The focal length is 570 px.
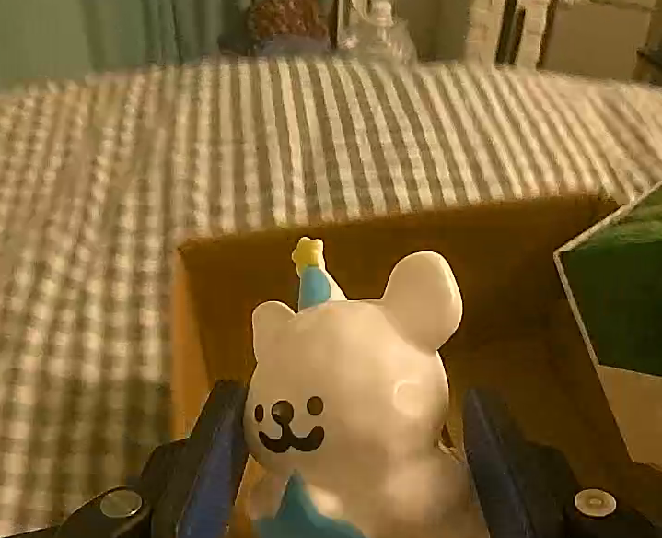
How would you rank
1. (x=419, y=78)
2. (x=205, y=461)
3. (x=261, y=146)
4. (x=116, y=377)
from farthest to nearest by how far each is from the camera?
(x=419, y=78)
(x=261, y=146)
(x=116, y=377)
(x=205, y=461)

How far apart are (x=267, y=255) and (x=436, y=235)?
78 mm

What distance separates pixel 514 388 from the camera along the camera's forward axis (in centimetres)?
30.6

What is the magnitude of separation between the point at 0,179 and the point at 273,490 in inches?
16.66

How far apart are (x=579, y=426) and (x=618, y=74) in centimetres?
189.7

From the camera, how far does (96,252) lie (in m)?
0.356

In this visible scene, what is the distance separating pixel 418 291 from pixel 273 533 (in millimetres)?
54

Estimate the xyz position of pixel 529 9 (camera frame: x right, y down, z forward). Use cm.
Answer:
(62.5, -82.0, 158.4)

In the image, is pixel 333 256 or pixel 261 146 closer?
pixel 333 256

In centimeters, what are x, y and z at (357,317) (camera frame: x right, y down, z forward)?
(0.5, 0.9, 10.4)

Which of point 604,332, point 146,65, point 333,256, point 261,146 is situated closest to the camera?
point 604,332

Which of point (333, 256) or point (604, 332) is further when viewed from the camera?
point (333, 256)

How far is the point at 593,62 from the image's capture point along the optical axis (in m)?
1.738

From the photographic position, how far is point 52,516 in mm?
229

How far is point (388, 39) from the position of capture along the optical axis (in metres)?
1.475

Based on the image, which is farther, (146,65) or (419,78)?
(146,65)

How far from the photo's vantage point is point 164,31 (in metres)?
1.986

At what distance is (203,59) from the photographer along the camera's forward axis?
2130 millimetres

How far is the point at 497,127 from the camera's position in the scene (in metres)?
0.462

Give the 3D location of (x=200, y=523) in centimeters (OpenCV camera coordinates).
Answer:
(-2.0, 3.9, 7.9)

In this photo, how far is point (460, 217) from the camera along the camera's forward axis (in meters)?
0.254

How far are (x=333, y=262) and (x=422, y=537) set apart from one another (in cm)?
16.8

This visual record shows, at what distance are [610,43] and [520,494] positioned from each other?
6.706 feet
